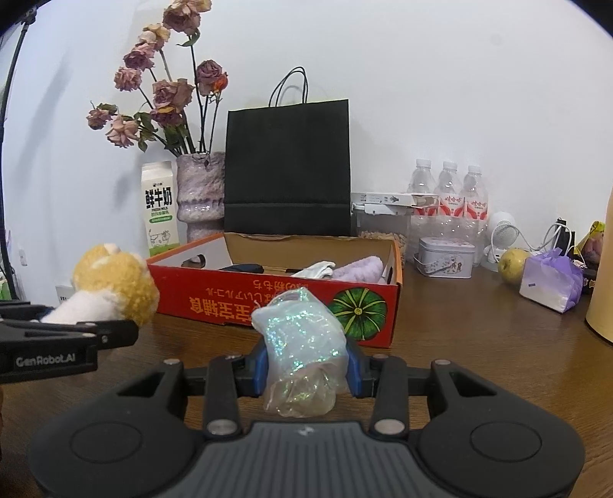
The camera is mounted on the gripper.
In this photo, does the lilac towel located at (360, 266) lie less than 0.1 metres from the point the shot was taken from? no
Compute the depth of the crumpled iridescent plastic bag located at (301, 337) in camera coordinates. The crumpled iridescent plastic bag located at (301, 337) sits about 12.4 centimetres away.
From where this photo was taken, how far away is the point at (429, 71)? 48.1 centimetres from the camera.
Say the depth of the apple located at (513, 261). Close to 41.9 centimetres.
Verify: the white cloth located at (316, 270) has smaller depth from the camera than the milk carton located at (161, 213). yes
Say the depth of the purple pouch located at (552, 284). 32.8 centimetres.
